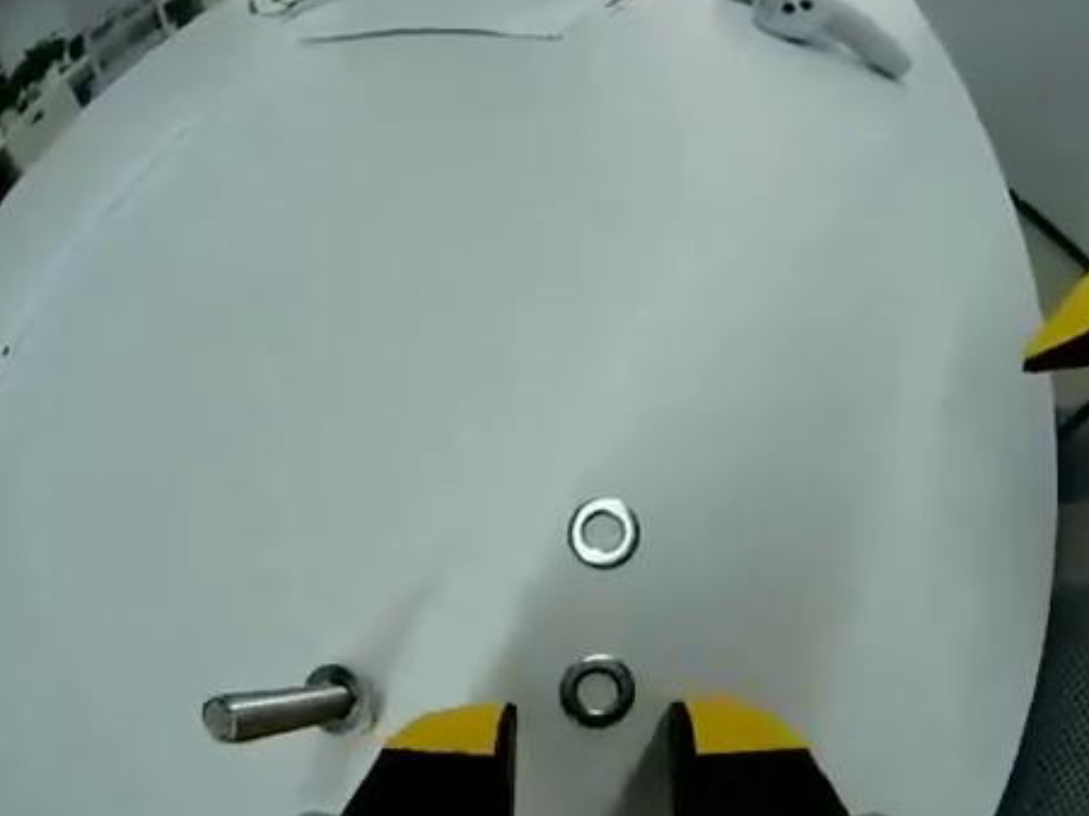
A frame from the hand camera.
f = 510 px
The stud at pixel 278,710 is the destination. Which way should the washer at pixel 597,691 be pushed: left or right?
left
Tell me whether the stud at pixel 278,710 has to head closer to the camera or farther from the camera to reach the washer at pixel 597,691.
farther
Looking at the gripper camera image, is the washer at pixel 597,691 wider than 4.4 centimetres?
no
